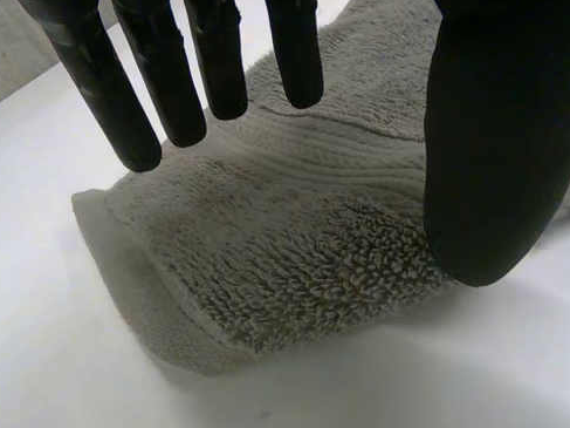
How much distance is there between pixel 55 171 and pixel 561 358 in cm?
35.7

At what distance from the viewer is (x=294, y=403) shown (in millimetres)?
188

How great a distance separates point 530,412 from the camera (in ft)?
0.538

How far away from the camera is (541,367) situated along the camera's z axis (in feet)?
0.566

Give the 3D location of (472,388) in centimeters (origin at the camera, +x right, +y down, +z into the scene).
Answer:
(7.2, 6.7, 17.4)

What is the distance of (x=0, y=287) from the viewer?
28.6cm

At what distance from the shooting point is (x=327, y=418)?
0.181 meters

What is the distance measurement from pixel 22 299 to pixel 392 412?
0.221 m

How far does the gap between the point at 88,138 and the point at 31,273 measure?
0.143 m

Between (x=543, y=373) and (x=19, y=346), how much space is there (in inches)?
9.99

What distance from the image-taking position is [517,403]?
167 millimetres

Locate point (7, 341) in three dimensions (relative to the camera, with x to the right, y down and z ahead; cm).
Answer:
(-15.3, 7.0, 25.3)

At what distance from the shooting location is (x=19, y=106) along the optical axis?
1.599ft

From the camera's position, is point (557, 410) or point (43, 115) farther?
point (43, 115)

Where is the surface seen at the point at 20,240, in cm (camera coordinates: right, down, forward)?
(-18.0, 1.8, 31.4)

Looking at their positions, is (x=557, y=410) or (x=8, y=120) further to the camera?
(x=8, y=120)

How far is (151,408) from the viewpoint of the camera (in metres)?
0.203

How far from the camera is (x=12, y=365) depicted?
9.48 inches

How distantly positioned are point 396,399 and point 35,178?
32.1 cm

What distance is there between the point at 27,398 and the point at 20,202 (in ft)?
0.572
